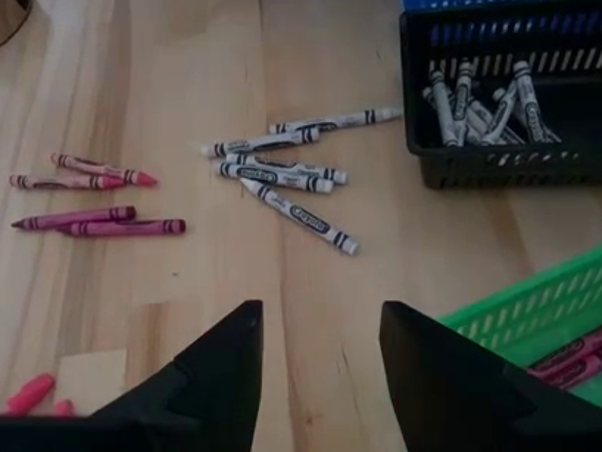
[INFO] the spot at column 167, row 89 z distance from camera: 375 mm
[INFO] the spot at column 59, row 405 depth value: 252 mm
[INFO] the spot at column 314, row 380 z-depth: 244 mm
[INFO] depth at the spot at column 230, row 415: 67 mm
